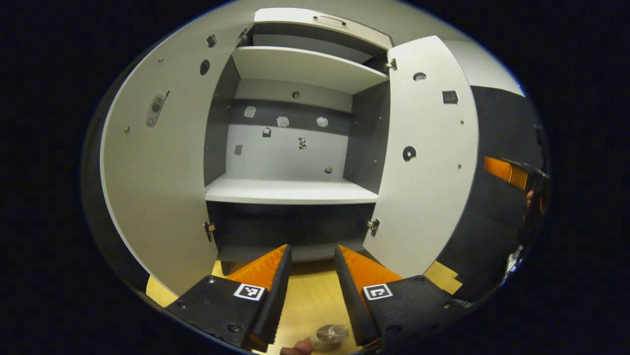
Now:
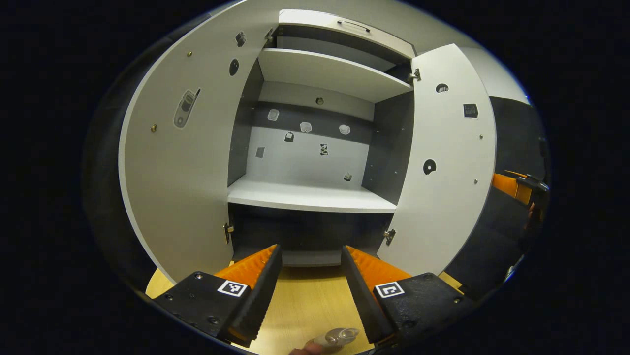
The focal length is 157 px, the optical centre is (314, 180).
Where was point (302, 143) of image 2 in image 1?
[280, 138]
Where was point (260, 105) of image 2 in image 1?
[236, 103]
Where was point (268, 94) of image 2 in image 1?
[244, 92]
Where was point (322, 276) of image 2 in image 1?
[310, 271]
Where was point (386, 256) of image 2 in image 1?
[372, 248]
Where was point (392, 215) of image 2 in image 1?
[373, 204]
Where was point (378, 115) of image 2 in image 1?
[356, 106]
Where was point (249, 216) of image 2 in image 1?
[230, 213]
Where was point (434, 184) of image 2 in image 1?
[415, 171]
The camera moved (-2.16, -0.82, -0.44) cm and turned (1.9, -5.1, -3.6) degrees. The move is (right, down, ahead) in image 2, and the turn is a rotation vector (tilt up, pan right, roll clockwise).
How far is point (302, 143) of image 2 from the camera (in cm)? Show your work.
Same point in image 1: (280, 138)
Lens distortion: too large to triangulate
Estimated depth: about 58.7 cm
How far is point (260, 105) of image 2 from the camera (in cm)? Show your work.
Same point in image 1: (236, 103)
Lens distortion: too large to triangulate
Estimated depth: about 51.5 cm
